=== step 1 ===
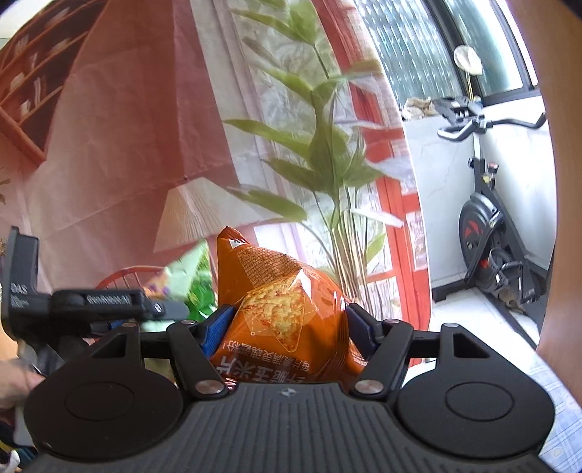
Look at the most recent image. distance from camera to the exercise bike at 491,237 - 940 millimetres
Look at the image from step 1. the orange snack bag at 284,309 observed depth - 117 millimetres
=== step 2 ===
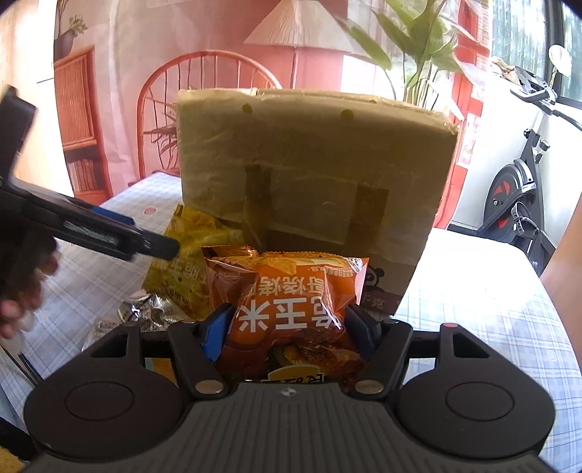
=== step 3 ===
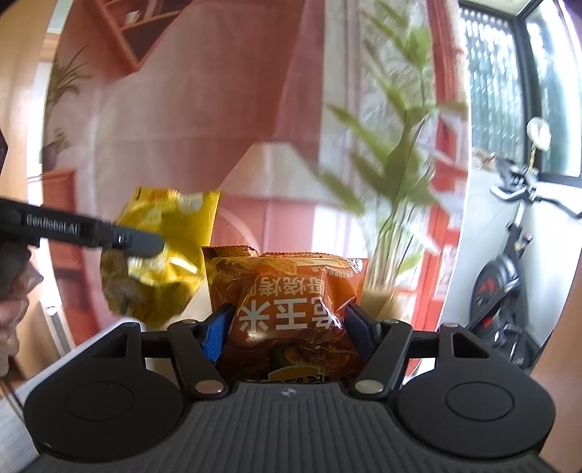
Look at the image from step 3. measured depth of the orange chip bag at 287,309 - 118 millimetres
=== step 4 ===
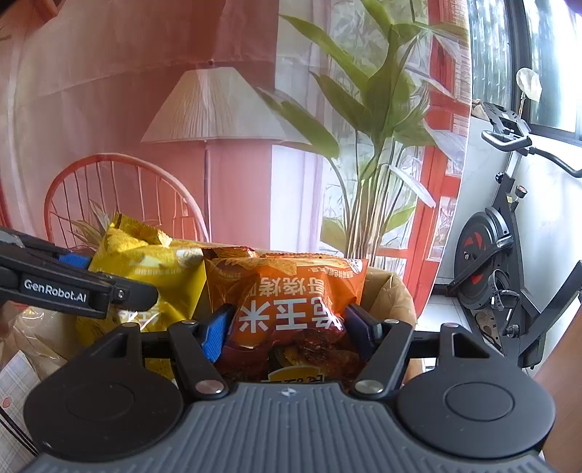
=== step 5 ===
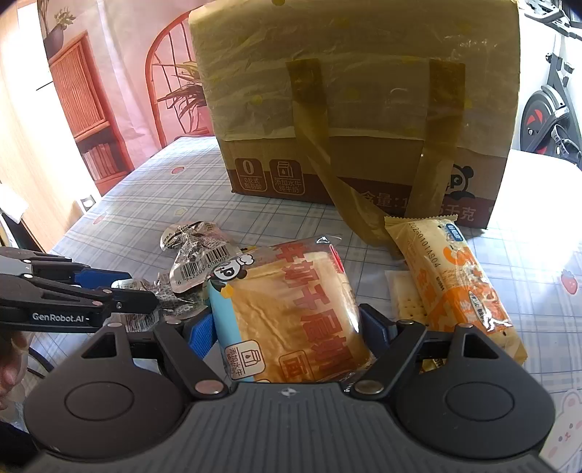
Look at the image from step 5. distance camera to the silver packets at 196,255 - 226 millimetres
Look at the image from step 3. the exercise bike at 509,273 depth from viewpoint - 931 millimetres
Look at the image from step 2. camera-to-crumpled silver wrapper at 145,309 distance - 256 millimetres
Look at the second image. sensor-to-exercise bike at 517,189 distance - 911 millimetres
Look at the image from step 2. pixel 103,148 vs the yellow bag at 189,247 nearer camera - the yellow bag at 189,247
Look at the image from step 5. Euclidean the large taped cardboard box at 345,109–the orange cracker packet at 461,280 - 154 millimetres
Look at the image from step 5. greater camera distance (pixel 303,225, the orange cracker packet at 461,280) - pixel 303,225
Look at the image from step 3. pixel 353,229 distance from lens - 602 millimetres
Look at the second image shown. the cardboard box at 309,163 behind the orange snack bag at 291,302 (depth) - 113 millimetres
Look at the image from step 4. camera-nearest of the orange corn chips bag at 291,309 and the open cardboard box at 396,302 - the orange corn chips bag
